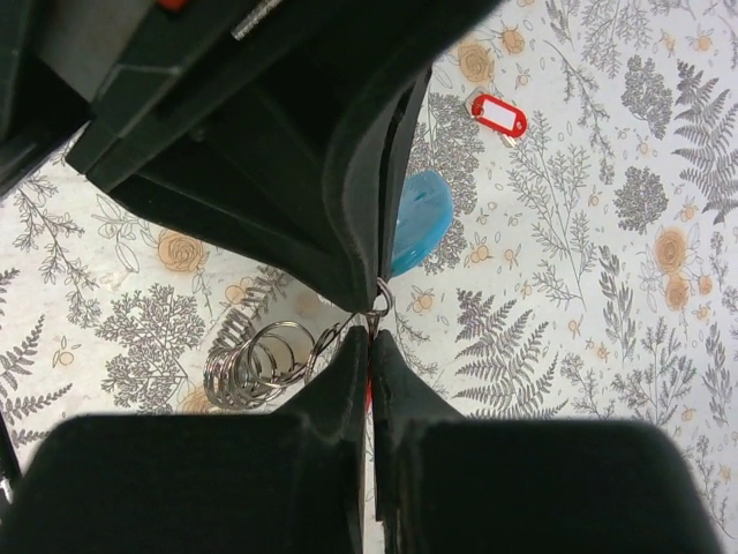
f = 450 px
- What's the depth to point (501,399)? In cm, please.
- It's roughly 36 centimetres from the lens.
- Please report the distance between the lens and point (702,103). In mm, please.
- Around 413 millimetres.
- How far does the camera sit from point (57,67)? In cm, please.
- 6 centimetres from the camera.
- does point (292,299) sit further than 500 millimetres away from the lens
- No.
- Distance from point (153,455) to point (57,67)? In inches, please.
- Somewhere around 2 inches.
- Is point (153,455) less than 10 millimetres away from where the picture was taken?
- No.
